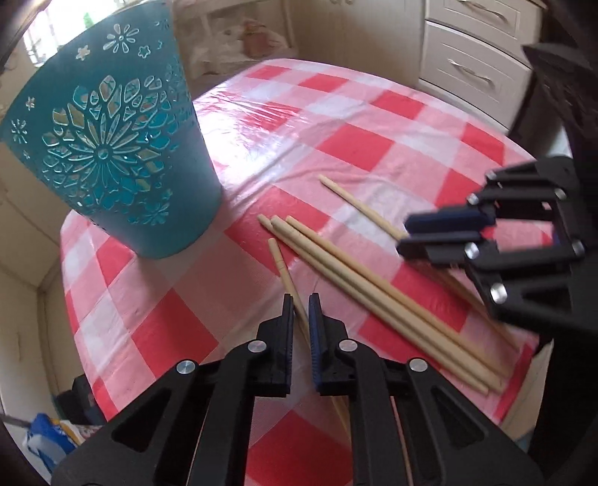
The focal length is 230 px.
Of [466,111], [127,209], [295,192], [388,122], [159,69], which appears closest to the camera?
[159,69]

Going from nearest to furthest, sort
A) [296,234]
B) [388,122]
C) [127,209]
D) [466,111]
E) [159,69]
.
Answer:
[159,69] → [127,209] → [296,234] → [388,122] → [466,111]

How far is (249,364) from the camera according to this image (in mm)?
69

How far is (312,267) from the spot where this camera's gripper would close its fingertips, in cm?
2.5

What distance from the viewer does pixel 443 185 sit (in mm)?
159

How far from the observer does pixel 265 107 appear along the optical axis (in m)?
0.247

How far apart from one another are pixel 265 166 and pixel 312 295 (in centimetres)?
12.4

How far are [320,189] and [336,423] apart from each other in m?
0.158

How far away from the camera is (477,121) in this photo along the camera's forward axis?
0.196 metres

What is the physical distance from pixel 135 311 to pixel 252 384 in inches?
5.19

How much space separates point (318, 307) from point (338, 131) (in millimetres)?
175

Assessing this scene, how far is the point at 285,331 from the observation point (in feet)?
0.296

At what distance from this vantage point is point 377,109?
0.222m

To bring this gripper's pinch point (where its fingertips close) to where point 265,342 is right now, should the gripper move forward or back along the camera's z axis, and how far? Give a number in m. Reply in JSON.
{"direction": "back", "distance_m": 0.050}

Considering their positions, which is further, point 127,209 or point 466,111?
point 466,111

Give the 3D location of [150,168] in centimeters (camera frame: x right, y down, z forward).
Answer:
(-7.9, -4.0, 10.0)

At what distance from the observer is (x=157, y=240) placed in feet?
0.460

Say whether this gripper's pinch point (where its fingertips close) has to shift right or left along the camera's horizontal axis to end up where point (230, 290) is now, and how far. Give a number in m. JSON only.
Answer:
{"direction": "left", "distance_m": 0.043}

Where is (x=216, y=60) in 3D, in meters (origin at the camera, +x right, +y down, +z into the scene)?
(-0.258, -0.579, 0.526)

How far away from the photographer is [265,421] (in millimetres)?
98

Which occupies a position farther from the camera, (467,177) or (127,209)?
(467,177)

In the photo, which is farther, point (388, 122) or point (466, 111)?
point (466, 111)

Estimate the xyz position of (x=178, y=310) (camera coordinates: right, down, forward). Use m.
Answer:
(-0.081, 0.046, 0.137)

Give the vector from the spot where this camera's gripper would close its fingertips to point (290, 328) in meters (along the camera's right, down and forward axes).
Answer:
(-0.003, 0.001, -0.038)

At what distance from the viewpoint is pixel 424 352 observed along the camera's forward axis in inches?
4.16

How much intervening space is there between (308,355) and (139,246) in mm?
138

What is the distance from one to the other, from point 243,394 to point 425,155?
0.721ft
